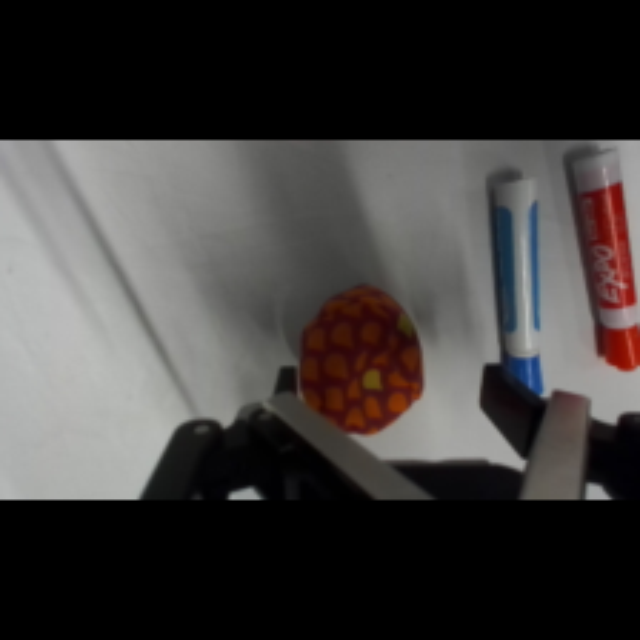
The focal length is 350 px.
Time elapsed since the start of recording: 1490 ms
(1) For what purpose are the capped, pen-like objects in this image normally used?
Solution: Writing or drawing
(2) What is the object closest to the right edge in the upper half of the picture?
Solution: A red marker
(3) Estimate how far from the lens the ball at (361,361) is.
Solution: 15.5 cm
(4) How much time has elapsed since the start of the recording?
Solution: The elapsed time since the start of the recording is 1490 ms.
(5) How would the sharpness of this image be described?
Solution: Somewhat blurry
